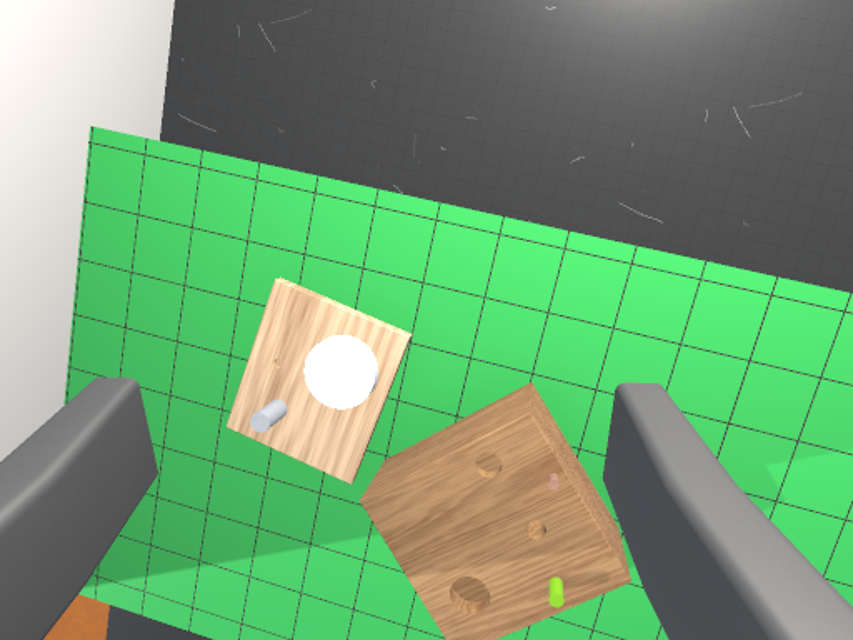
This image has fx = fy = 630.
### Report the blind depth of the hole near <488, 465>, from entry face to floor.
8 millimeters

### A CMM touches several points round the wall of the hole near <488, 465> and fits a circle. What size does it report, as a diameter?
16 millimeters

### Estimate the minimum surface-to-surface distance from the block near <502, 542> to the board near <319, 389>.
15 millimeters

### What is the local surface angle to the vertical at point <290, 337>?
90°

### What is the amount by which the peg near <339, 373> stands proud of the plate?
10 millimeters

